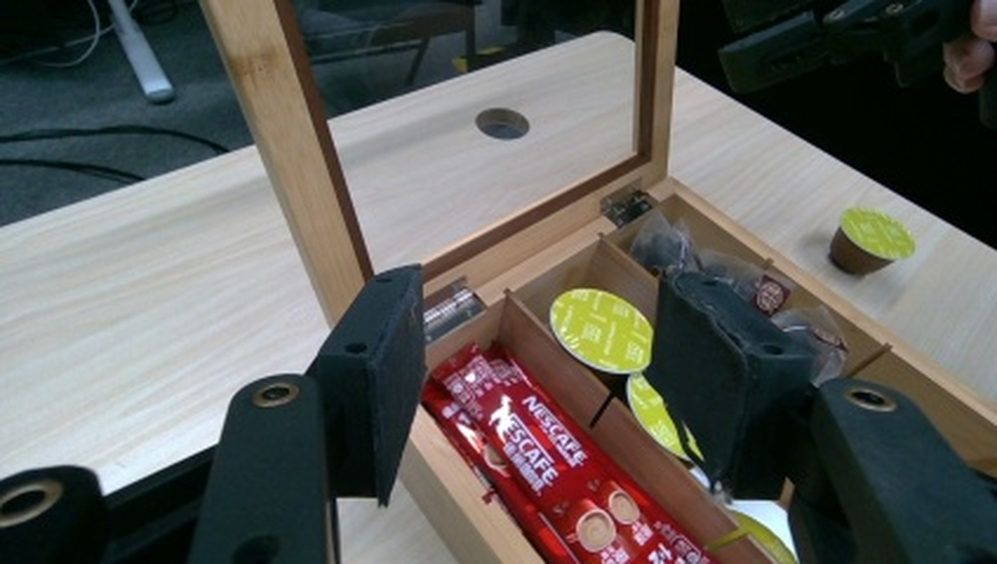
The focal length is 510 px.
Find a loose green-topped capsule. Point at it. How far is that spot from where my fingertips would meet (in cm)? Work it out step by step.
Where the fingertips would meet: pixel (541, 316), depth ≈ 11.4 cm
Loose green-topped capsule: pixel (866, 238), depth ≈ 37.1 cm
Ahead = object depth - fingertip depth = 37.1 - 11.4 = 25.7 cm
Right of the fingertips ≈ 26.0 cm
Down from the fingertips ≈ -4.0 cm
Total distance = √(ahead² + right² + down²) = √(25.7² + 26.0² + (-4.0)²) = 36.8 cm
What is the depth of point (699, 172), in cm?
45.6
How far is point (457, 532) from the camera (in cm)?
20.8
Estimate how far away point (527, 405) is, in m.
0.24
